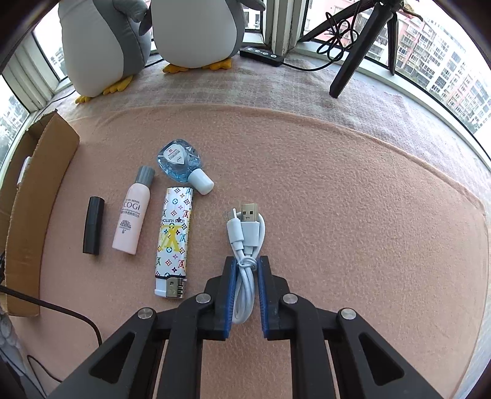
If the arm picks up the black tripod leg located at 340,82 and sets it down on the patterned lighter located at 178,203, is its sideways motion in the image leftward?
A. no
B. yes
B

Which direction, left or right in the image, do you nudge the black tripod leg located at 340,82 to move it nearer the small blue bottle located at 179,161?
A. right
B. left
B

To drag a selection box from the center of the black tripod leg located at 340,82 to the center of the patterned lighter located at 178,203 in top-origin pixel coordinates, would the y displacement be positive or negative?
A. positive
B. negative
A

